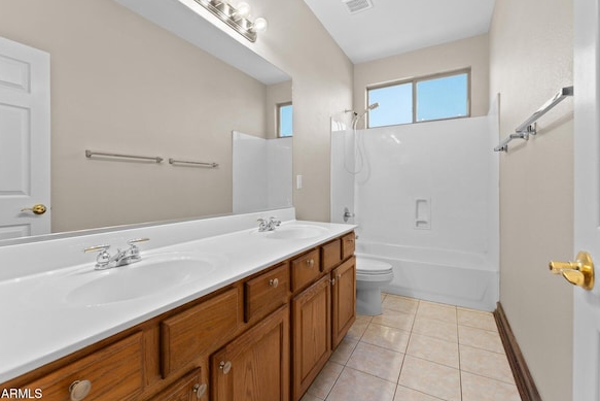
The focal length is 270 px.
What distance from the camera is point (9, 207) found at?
0.82m

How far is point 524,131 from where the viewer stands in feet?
4.49

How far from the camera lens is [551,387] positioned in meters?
1.16

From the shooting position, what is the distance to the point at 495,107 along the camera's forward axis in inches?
94.0

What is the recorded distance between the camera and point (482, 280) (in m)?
2.42

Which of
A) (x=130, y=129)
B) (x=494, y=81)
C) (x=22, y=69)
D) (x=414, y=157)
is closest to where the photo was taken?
(x=22, y=69)

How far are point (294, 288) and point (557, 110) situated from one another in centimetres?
129

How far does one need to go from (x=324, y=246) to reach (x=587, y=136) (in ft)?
3.61

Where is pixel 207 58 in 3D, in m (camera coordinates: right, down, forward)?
(-0.49, -0.75, 1.41)

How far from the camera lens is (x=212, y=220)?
144 cm

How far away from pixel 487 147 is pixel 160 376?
3251mm

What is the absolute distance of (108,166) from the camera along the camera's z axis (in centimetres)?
102

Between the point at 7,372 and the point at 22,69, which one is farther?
the point at 22,69

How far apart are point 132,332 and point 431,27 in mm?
3367

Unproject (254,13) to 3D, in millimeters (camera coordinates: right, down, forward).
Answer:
(-304, -1245, 1767)

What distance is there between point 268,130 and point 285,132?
0.19m

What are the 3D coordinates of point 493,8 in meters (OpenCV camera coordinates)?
(1.75, -1.74, 2.41)

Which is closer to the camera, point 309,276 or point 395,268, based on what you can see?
point 309,276

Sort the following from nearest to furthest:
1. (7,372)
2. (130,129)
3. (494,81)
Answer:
(7,372), (130,129), (494,81)

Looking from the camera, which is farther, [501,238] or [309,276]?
[501,238]

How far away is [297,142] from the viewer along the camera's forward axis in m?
2.20

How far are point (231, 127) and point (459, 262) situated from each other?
266 centimetres

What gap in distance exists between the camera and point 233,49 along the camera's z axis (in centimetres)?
156
